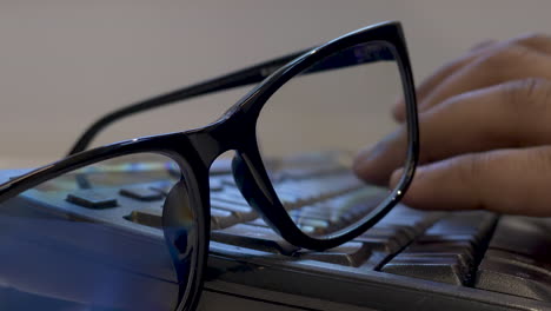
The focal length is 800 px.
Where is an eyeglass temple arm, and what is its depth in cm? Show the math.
Pixel: (228, 84)
Edges: (73, 145), (386, 48)
Size in pixels = sqrt((386 - 73)^2 + (145 - 48)^2) = 328 px
Actual size ≈ 10.3 cm
Depth = focal length * actual size / size in pixels = 800 * 10.3 / 328 = 25.1 cm
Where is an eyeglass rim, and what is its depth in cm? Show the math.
Pixel: (256, 160)
Edges: (267, 219), (395, 21)
Size in pixels = sqrt((395 - 267)^2 + (219 - 21)^2) = 236 px
Actual size ≈ 5.4 cm
Depth = focal length * actual size / size in pixels = 800 * 5.4 / 236 = 18.3 cm
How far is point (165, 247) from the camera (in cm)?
17.3
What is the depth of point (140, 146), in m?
0.168
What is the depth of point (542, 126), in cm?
21.8
